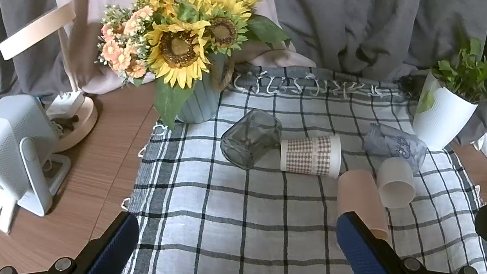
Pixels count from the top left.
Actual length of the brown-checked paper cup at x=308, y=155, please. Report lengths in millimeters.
about 94 mm

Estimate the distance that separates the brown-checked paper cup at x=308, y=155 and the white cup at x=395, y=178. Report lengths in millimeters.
about 143 mm

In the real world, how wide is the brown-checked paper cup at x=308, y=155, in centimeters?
about 6 cm

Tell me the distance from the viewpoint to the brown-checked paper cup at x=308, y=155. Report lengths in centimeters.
about 35 cm

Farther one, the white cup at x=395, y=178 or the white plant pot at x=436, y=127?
the white plant pot

